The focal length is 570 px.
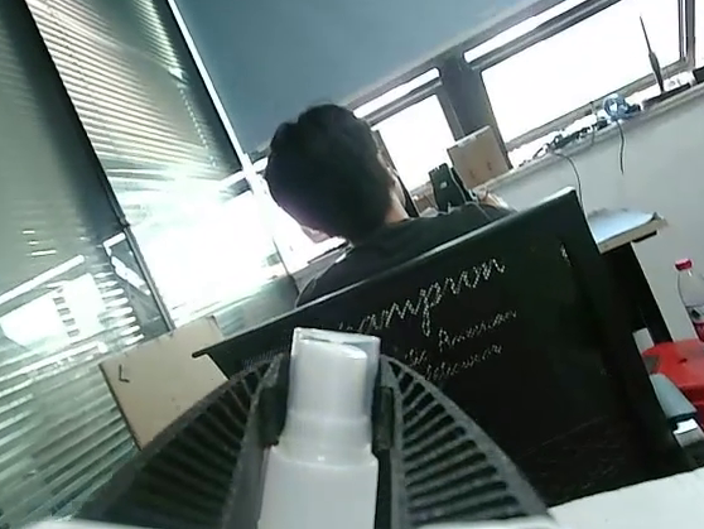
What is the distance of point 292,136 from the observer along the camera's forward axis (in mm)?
876

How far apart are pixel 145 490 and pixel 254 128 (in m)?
2.145

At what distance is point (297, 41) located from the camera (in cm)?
204.4

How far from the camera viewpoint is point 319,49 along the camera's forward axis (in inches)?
80.31

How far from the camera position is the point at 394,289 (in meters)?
0.635

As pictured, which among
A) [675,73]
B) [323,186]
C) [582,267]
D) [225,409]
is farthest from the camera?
[675,73]

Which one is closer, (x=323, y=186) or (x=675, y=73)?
(x=323, y=186)

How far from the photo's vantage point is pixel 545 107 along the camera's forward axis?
2.114 meters

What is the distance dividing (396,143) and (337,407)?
2170mm

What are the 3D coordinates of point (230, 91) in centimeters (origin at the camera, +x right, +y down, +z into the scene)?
(-45.1, -64.0, 212.4)

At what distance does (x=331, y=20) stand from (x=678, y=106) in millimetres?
1223

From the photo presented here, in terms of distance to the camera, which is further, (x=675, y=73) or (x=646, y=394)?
(x=675, y=73)

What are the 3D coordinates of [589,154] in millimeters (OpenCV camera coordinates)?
(842, -388, 2043)

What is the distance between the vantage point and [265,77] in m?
2.092

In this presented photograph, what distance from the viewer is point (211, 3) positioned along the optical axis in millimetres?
2060

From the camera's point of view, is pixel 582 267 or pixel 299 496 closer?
pixel 299 496

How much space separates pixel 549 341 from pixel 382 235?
30.8cm

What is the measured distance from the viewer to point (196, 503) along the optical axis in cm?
8.7

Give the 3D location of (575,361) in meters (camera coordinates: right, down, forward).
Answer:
(0.258, 0.112, 0.659)

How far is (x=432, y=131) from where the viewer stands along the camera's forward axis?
2.199 m

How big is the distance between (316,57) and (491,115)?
679 mm

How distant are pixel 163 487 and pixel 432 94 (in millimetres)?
2203

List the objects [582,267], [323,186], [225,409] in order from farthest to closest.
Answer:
[323,186]
[582,267]
[225,409]
